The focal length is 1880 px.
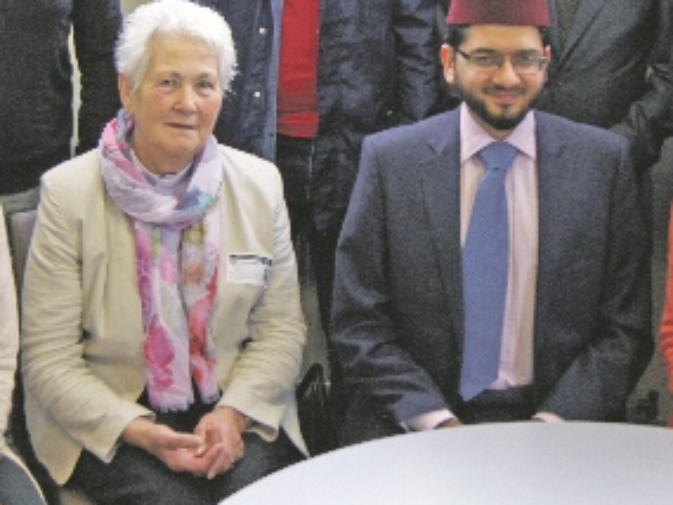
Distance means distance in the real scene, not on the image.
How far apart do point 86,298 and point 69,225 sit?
0.14 m

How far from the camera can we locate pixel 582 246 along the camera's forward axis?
3488mm

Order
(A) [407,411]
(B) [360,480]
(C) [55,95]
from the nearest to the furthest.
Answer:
(B) [360,480], (A) [407,411], (C) [55,95]

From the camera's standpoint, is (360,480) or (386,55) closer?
(360,480)

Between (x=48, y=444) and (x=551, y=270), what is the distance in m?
0.98

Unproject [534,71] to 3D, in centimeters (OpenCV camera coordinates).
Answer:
(37, -33, 345)

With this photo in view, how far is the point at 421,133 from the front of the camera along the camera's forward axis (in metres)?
3.52

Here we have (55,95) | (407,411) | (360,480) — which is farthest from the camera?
(55,95)

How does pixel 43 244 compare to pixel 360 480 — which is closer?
pixel 360 480

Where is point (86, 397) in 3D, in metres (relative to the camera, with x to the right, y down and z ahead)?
(-0.45, 0.26, 3.44)

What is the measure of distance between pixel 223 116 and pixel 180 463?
1.01 meters

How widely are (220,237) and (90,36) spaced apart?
0.79 m

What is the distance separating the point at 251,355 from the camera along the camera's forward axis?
140 inches

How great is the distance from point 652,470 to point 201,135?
114cm

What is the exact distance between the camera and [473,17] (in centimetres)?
342

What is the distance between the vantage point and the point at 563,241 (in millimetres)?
3475

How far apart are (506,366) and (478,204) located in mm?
305

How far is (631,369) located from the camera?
3.47m

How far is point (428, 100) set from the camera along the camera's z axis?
4097 millimetres

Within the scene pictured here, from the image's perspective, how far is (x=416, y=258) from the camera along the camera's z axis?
3489mm

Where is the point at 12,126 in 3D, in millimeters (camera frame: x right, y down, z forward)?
(-680, -266, 3959)

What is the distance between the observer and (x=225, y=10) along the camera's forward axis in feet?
13.4
